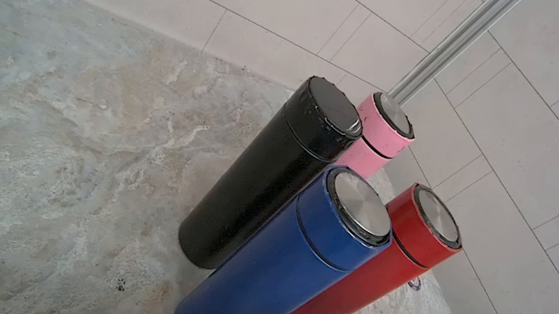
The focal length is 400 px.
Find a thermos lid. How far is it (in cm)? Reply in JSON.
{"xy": [359, 204], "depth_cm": 26.5}
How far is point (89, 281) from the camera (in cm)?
35.1
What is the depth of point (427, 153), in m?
0.850
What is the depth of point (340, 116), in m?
0.319
